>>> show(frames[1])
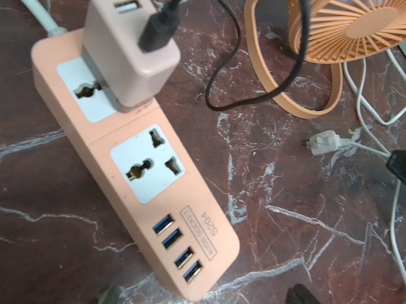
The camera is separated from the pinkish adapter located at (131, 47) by 10 cm.
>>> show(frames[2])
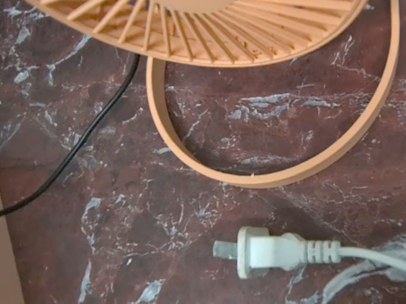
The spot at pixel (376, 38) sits 15 cm from the camera.
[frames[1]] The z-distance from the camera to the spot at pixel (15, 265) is 13 cm.
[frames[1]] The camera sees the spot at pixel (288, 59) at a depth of 28 cm.
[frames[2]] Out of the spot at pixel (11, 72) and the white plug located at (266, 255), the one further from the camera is the spot at pixel (11, 72).
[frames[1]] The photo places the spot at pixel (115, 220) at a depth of 16 cm.
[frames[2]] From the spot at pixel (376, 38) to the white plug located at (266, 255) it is 11 cm.
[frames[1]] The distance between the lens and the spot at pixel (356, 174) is 30 cm.
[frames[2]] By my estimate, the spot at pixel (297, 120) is 17 cm from the camera.
